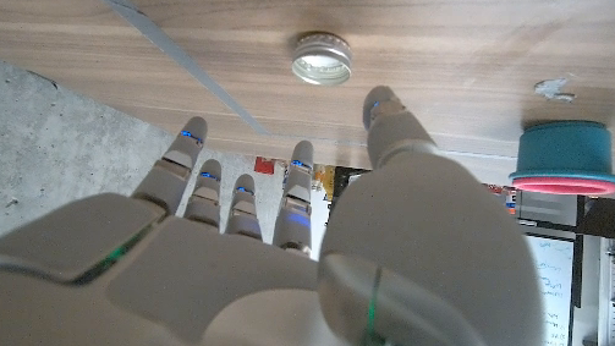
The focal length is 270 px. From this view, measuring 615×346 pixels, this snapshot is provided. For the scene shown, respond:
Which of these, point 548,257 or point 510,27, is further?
point 548,257

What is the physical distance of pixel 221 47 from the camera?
192mm

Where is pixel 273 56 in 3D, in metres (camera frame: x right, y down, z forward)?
(-0.025, -0.077, 0.195)

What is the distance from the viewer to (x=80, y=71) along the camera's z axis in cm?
27.4

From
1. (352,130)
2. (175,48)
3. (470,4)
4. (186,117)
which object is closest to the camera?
(470,4)

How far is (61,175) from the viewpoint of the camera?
1.149ft

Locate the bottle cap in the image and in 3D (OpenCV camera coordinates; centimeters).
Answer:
[322, 58], at (0.9, -6.4, 16.4)

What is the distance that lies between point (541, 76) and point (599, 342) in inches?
102.33

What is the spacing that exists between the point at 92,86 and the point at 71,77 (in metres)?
0.022

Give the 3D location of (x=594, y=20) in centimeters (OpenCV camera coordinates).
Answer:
(13.1, -6.4, 12.7)

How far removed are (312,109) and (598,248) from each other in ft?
8.302

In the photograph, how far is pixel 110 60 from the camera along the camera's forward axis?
0.238 metres

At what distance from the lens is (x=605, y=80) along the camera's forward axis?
0.171 metres

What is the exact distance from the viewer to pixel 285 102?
28.2 cm

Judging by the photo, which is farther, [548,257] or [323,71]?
[548,257]

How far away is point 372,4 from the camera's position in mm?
134

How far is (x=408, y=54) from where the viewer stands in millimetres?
172

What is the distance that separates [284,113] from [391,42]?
0.563 feet
